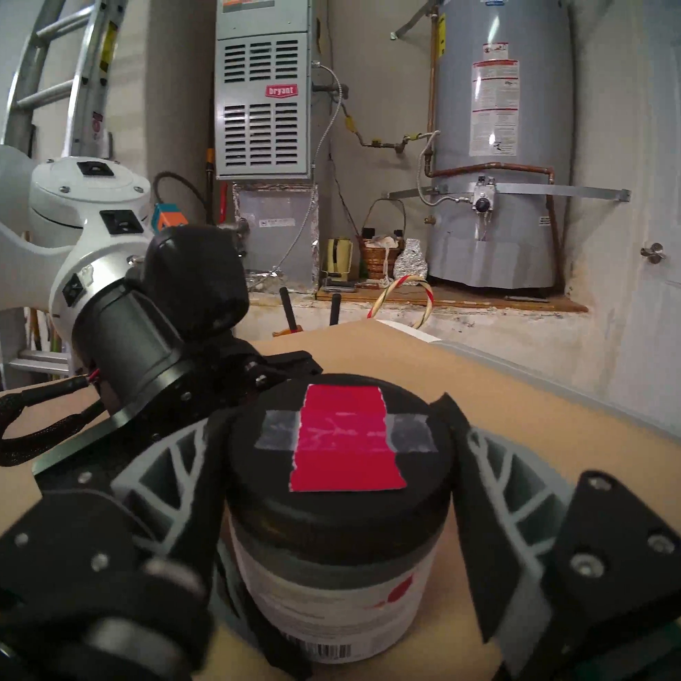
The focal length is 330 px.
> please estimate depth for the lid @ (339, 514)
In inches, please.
Close to 2.9 inches.
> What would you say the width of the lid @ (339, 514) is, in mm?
59 millimetres
